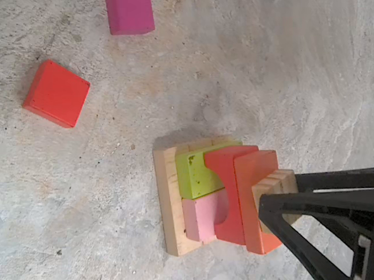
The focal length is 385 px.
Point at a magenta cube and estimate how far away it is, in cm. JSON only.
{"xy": [130, 9], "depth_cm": 27.3}
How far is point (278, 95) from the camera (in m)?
0.398
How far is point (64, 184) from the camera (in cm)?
24.9
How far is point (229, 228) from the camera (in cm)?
27.4
